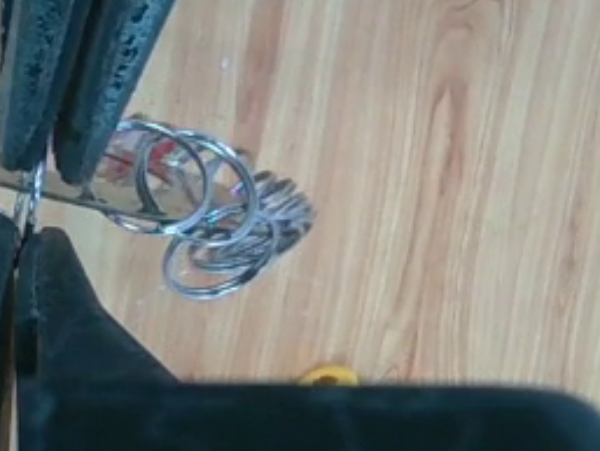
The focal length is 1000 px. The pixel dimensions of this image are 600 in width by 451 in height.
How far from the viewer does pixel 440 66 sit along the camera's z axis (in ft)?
1.49

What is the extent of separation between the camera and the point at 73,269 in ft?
0.39

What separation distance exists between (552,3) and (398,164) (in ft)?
0.34

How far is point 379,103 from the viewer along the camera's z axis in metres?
0.44

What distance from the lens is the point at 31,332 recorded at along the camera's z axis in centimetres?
9.7

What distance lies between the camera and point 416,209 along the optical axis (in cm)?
46.3

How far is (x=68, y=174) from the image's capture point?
0.14 metres

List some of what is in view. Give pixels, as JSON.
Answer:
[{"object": "keyring", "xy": [197, 195]}]

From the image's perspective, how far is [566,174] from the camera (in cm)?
49.9

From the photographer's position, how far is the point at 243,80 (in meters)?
0.41

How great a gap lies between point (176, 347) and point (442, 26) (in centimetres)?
17.8

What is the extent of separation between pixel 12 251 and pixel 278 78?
29.8cm

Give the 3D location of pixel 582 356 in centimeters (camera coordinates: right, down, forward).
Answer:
(12.8, 6.0, 52.7)

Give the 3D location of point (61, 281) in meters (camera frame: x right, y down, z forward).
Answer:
(-0.027, 0.007, 0.113)
